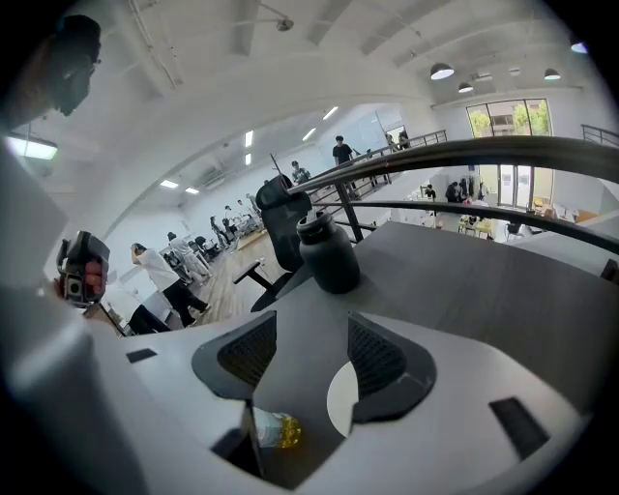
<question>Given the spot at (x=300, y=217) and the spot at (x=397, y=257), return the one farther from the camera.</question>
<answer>The spot at (x=300, y=217)</answer>
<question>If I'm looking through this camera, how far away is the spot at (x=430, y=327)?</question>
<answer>Roughly 0.209 metres</answer>
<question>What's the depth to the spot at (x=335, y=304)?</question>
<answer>Roughly 0.371 metres</answer>
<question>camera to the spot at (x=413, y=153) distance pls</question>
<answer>Roughly 0.405 metres</answer>
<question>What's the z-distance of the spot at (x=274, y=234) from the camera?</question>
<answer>Roughly 1.070 metres</answer>
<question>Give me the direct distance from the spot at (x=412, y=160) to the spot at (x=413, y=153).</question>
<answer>Roughly 0.028 metres</answer>
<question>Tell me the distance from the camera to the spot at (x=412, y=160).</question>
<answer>Roughly 0.419 metres</answer>
